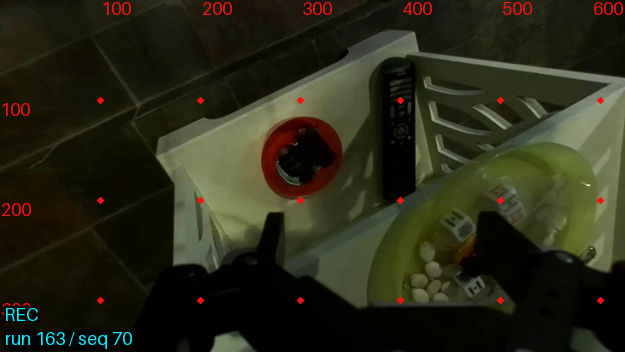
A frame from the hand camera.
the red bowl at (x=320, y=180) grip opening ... 4.6 in
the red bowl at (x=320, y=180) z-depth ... 20.4 in
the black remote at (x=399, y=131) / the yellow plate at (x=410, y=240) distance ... 12.9 in
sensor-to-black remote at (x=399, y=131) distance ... 21.7 in
